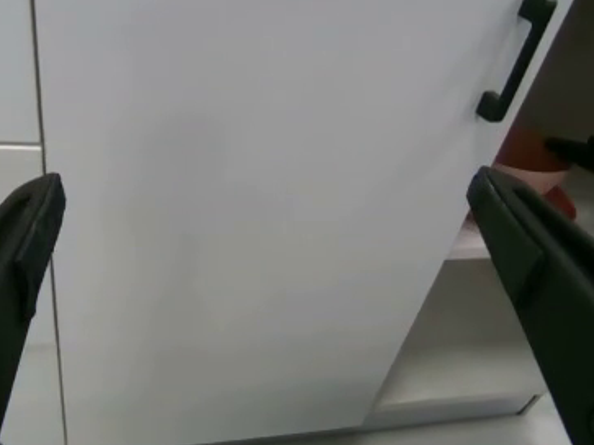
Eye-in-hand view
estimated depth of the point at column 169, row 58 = 35.4 cm
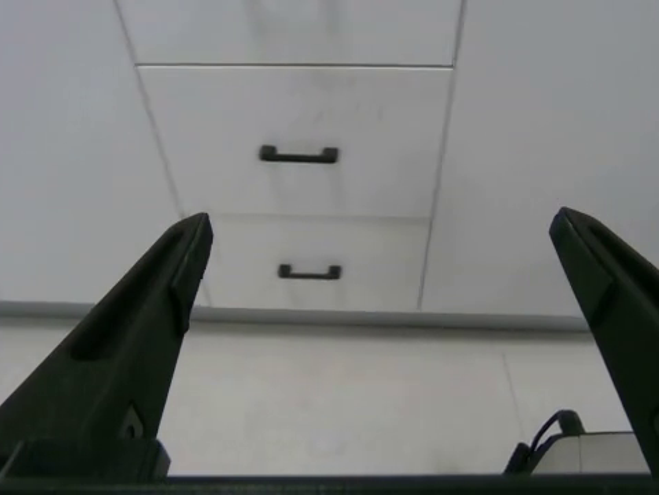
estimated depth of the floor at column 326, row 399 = 77.6 cm
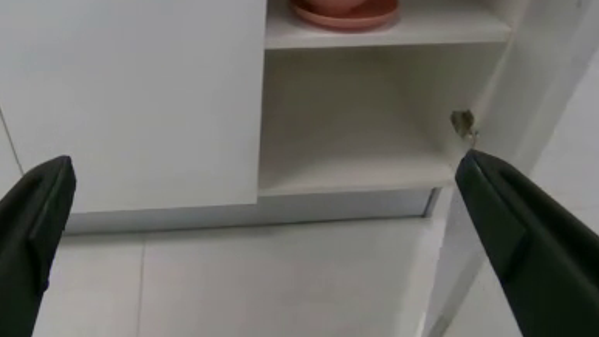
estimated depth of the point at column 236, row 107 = 77.0 cm
